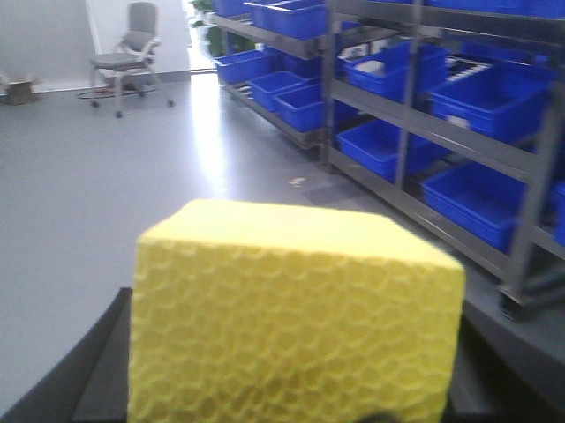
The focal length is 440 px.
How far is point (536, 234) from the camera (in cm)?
134.0
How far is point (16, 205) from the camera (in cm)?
227.5
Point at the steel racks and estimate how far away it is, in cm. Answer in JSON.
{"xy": [406, 150], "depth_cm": 188.5}
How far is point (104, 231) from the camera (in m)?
2.039
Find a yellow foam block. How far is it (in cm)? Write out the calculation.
Pixel: (296, 300)
Endpoints: (131, 311), (461, 311)
Apparent size = 461 - 131 = 330 px
Actual size ≈ 5.8 cm
Depth = focal length * actual size / apparent size = 440 * 5.8 / 330 = 7.7 cm
